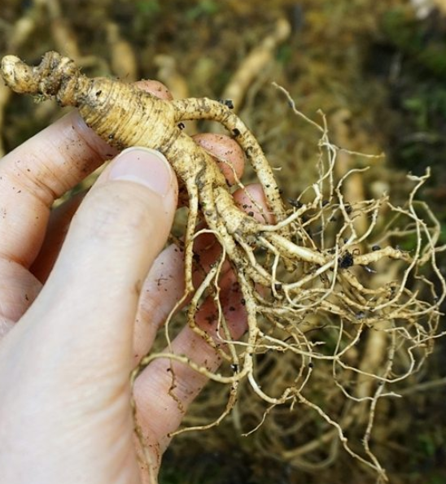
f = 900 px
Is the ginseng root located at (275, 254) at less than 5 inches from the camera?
Nope.
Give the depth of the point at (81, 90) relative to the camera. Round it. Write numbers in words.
Nine inches.
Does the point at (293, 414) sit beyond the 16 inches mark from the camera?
Nope.
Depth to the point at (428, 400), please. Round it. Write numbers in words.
Twelve inches.
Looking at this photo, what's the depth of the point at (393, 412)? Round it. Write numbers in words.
Twelve inches.
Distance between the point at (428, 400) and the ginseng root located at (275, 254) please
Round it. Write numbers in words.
Four inches.
